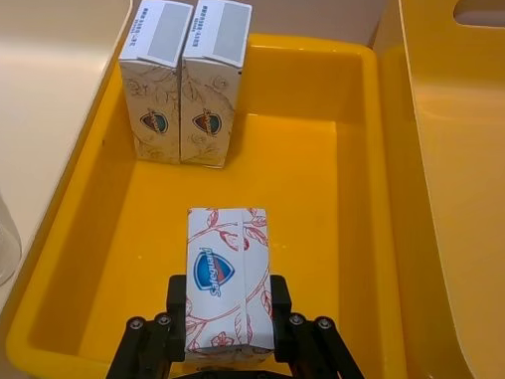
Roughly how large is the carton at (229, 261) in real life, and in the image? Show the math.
Actual size ≈ 5.7 cm
Endpoints: (229, 209), (229, 353)
Size in the image = 353 − 209 = 144 px
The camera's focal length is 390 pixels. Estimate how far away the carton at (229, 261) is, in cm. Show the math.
Depth = focal length × actual size / size in the image = 390 × 5.7 / 144 = 15.4 cm
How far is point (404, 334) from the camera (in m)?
0.173
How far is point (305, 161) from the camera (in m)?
0.308
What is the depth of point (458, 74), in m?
0.326
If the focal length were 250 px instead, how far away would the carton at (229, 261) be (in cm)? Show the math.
Depth = focal length × actual size / size in the image = 250 × 5.7 / 144 = 9.9 cm
